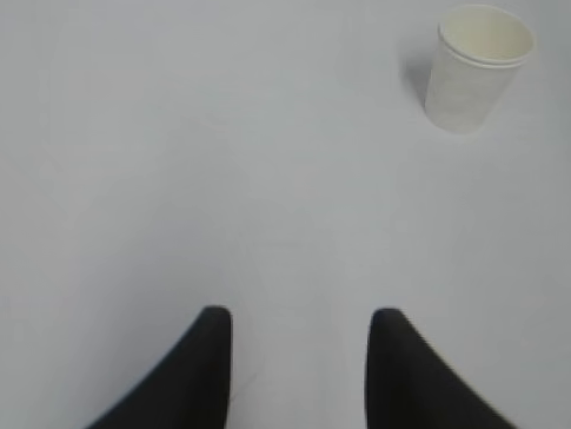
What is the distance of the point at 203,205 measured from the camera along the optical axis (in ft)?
1.40

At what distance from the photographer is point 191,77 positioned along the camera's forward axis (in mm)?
507

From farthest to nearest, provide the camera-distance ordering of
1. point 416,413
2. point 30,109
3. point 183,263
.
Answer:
1. point 30,109
2. point 183,263
3. point 416,413

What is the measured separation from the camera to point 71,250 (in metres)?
0.40

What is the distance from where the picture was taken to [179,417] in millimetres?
80

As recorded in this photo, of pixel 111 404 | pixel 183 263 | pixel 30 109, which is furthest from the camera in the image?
pixel 30 109

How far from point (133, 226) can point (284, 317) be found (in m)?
0.12

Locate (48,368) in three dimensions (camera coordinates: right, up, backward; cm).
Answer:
(-13.9, -9.0, -35.1)

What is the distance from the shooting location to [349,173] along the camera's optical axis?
0.46 m

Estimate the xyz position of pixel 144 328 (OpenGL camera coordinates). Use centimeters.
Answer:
(-8.8, -7.1, -36.9)

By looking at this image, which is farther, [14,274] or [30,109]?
[30,109]

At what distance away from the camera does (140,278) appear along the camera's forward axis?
38.9cm

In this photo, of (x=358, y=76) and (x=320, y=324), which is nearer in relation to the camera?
(x=320, y=324)

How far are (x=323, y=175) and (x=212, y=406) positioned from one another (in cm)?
36.2

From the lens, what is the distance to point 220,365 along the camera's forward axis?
0.338 feet

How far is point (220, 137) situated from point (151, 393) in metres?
0.39

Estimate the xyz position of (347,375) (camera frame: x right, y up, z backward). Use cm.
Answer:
(3.8, -9.8, -36.1)

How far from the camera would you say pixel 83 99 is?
481mm

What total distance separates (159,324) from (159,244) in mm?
60

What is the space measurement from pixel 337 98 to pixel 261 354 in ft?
0.80

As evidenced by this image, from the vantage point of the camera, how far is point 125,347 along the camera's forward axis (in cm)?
36.2

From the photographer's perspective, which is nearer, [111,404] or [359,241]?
[111,404]

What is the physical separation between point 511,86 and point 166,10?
1.108ft
